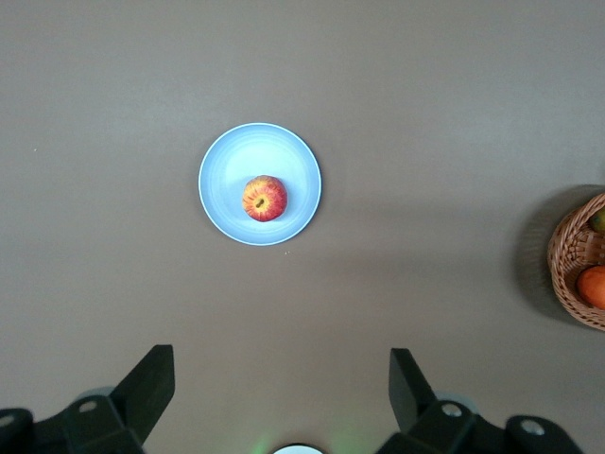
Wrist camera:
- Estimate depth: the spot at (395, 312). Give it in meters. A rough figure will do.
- The depth is 0.67 m.
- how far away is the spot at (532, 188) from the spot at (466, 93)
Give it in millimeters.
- Estimated: 200 mm.
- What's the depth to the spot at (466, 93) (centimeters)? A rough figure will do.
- The camera is 59 cm from the spot at (466, 93).
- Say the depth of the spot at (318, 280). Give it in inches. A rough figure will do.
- The camera is 26 in from the spot at (318, 280).
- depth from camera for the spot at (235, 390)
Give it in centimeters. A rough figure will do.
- 69 cm.
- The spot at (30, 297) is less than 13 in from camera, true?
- no
